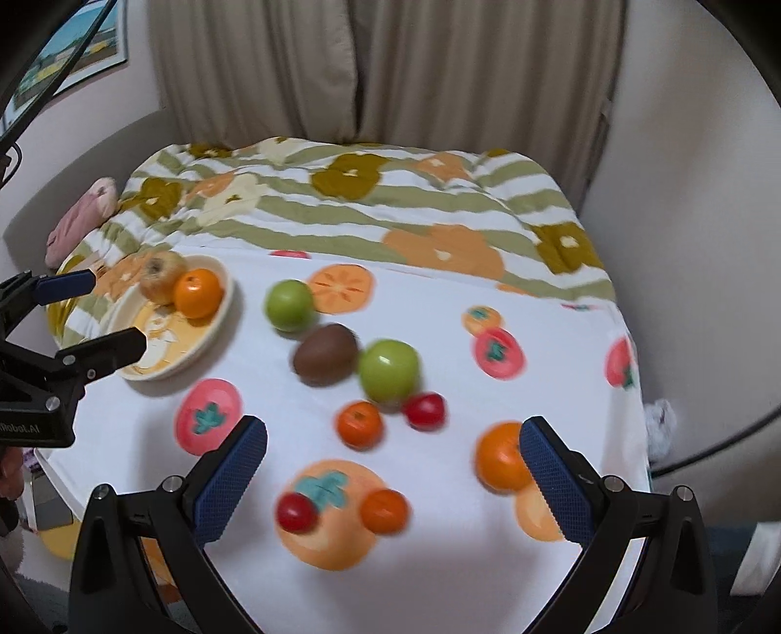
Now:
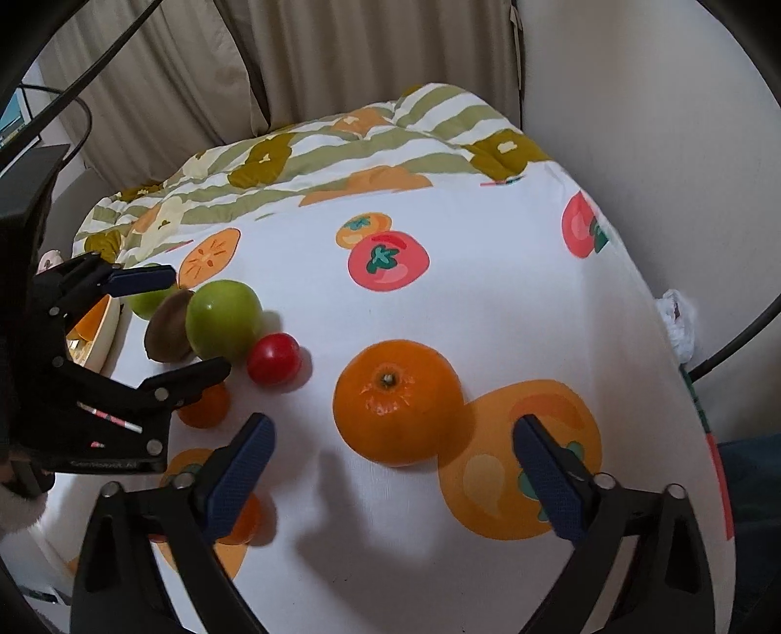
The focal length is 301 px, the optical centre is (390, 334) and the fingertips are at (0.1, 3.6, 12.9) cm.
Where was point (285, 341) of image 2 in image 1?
[440, 401]
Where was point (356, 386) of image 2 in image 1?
[494, 448]
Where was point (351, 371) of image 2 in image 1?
[488, 437]
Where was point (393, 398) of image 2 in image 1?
[514, 459]
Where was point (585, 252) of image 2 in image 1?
[615, 383]
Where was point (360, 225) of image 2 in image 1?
[480, 316]
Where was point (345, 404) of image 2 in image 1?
[485, 457]
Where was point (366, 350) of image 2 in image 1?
[497, 424]
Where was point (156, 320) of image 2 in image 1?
[319, 349]
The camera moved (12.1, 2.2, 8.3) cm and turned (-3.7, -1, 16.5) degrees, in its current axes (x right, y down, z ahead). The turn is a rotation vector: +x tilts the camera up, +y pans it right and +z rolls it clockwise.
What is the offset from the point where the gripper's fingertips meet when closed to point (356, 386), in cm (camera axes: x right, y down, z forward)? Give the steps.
Match in image 1: (494, 448)
Lens distortion: too large to triangulate
Depth by eye ≈ 12.5 cm
Right of the camera = (x - centre x) · depth / focal length = (356 - 390) · 12.5 / 301 = -1.4 cm
Down from the camera = (y - centre y) · depth / focal length = (386 - 334) · 12.5 / 301 = 2.2 cm
Offset = (right, down, depth) - fingertips = (-1.4, 2.2, 12.5) - (0.1, 3.6, 12.9) = (-1.5, -1.4, -0.4) cm
Would the fingertips close on that exact spot? maybe
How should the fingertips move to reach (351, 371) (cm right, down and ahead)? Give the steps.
Match in image 1: (488, 437)
Lens distortion: too large to triangulate
Depth by eye ≈ 13.3 cm
Right of the camera = (x - centre x) · depth / focal length = (351 - 390) · 13.3 / 301 = -1.7 cm
Down from the camera = (y - centre y) · depth / focal length = (371 - 334) · 13.3 / 301 = 1.6 cm
Offset = (right, down, depth) - fingertips = (-1.7, 1.6, 13.3) - (0.1, 3.6, 12.9) = (-1.8, -2.0, 0.4) cm
Would the fingertips close on that exact spot? maybe
